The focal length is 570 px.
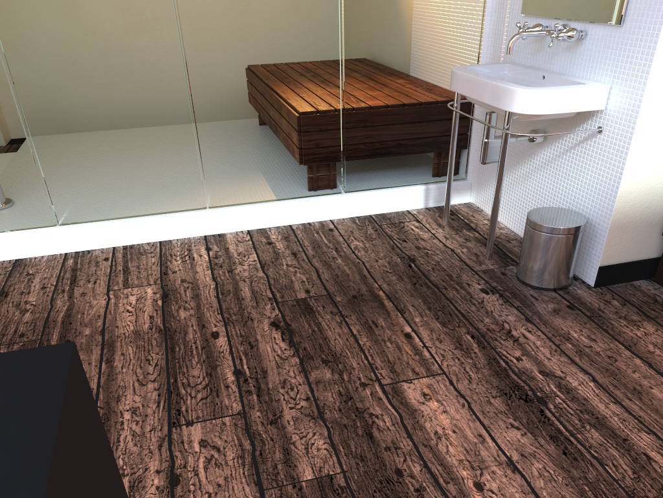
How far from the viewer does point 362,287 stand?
232cm

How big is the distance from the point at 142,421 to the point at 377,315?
899 mm

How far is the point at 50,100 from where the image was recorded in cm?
236

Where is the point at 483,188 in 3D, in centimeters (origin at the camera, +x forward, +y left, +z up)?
(299, -79, 44)

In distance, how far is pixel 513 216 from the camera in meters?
2.76

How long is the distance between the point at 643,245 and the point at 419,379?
1.13m

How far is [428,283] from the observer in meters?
2.34

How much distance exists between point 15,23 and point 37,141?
1.50 ft

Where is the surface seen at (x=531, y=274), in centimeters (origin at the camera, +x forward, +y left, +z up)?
(226, -79, -1)

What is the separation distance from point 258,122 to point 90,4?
80cm

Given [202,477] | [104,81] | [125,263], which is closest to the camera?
[202,477]

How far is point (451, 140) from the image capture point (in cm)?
256

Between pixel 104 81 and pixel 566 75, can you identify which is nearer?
pixel 566 75

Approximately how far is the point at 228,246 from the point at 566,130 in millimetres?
1545

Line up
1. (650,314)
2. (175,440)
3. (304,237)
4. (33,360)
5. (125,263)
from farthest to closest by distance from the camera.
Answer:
(304,237), (125,263), (650,314), (175,440), (33,360)

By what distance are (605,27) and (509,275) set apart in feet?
3.19

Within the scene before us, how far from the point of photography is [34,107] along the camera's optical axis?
2.36 meters

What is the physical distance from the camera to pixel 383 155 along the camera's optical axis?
2.89m

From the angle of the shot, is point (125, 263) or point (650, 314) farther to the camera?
point (125, 263)

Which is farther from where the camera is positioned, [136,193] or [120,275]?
[136,193]

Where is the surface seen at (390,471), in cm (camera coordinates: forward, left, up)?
(149, -15, -52)

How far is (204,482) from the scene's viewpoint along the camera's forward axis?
1473mm

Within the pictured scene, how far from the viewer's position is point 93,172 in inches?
100
